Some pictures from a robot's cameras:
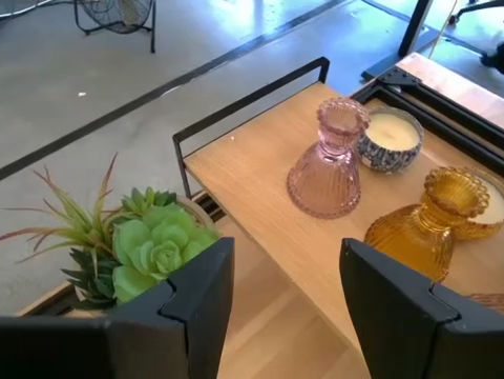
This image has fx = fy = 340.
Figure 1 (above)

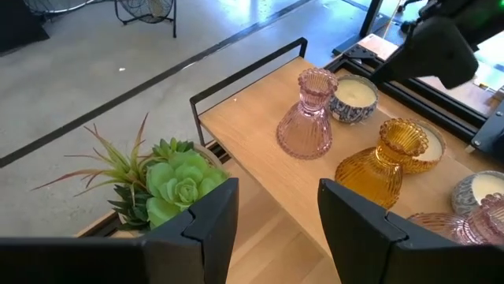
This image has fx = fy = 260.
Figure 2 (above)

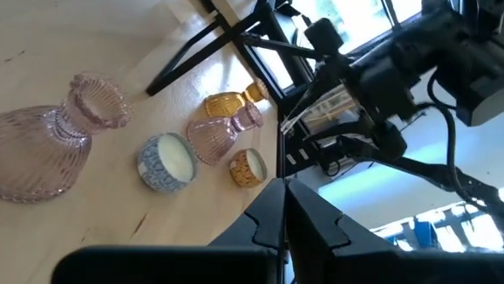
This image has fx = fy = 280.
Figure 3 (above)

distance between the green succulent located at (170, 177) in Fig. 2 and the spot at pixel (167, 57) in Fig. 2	200.7 cm
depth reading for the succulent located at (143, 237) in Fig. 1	27.7 cm
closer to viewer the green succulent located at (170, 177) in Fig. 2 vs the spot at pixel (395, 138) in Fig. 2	the spot at pixel (395, 138) in Fig. 2
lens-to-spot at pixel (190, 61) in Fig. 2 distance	201.5 cm
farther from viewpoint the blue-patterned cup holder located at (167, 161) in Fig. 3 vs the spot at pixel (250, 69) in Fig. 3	the spot at pixel (250, 69) in Fig. 3
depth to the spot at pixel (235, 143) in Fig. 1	35.4 cm
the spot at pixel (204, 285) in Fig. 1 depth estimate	7.1 cm
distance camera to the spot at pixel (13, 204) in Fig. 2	132.8 cm
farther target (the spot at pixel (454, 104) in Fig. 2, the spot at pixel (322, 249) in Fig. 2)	the spot at pixel (454, 104) in Fig. 2
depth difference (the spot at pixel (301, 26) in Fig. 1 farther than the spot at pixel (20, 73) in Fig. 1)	32.2 cm
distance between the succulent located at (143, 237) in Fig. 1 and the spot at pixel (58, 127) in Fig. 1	185.3 cm
